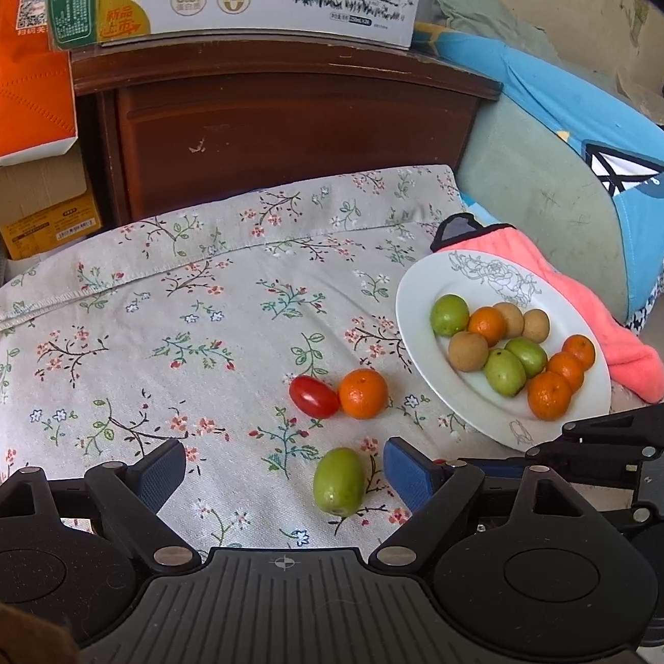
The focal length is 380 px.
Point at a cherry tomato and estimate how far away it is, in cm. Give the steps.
Pixel: (309, 393)
Edge pixels: (292, 381), (333, 413)
Size in pixels = sqrt((333 - 292)^2 + (413 - 381)^2) = 52 px
Real size ≈ 2.9 cm
Distance from the camera = focal length * real size / size in pixels = 380 * 2.9 / 52 = 21.2 cm
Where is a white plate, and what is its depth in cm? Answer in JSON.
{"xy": [479, 277], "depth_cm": 30.7}
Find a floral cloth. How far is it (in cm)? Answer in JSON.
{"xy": [179, 326], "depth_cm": 25.7}
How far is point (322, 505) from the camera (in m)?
0.17
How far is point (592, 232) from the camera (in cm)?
32.7
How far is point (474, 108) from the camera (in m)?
0.38
